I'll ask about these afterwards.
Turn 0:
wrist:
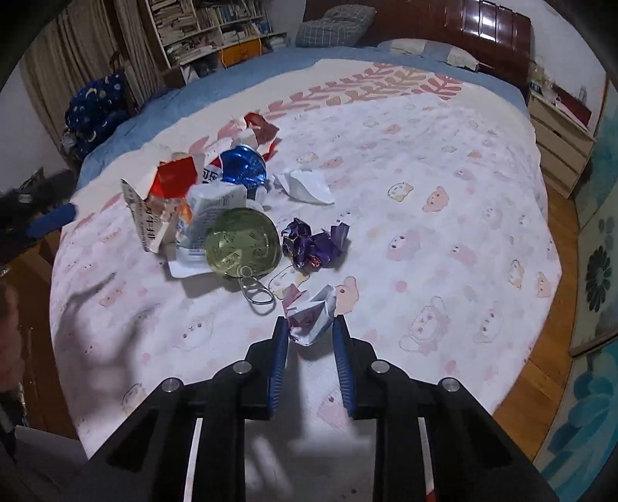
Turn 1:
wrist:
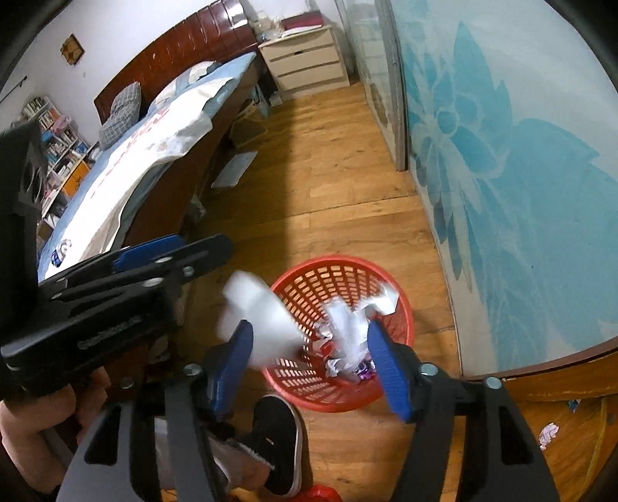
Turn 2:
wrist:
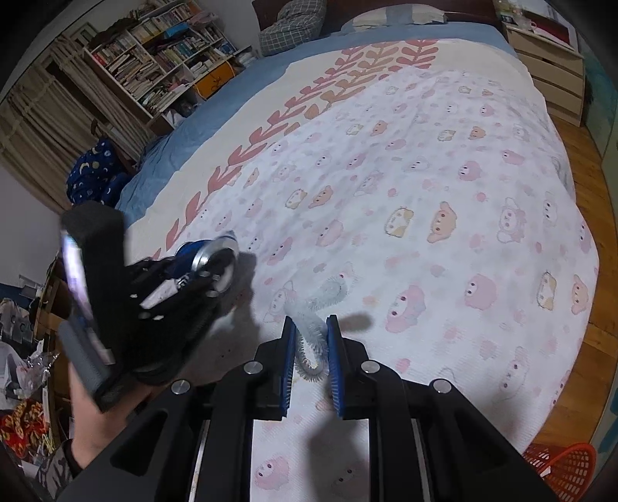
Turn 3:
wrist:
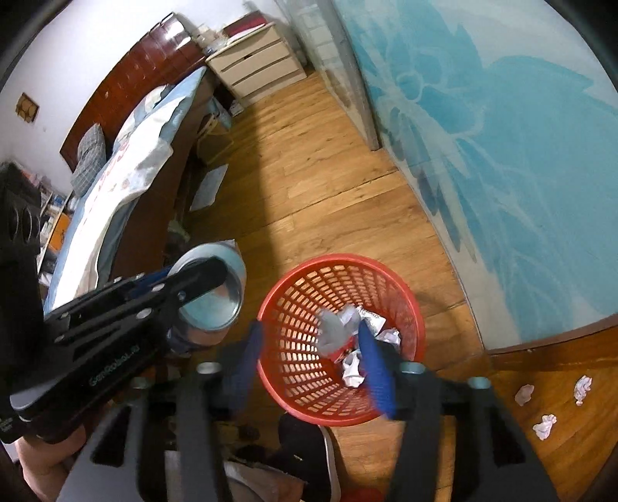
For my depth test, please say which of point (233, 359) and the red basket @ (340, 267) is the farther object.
the red basket @ (340, 267)

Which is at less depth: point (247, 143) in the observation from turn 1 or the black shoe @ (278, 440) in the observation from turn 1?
the black shoe @ (278, 440) in the observation from turn 1

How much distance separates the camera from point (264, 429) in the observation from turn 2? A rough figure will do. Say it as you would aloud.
fourteen centimetres

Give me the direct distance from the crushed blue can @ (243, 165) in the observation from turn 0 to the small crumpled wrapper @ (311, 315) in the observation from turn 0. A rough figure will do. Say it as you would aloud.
twenty centimetres

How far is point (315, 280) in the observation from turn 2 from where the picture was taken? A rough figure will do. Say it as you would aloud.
twenty centimetres

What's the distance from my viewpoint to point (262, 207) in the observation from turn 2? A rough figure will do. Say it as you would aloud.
thirty centimetres

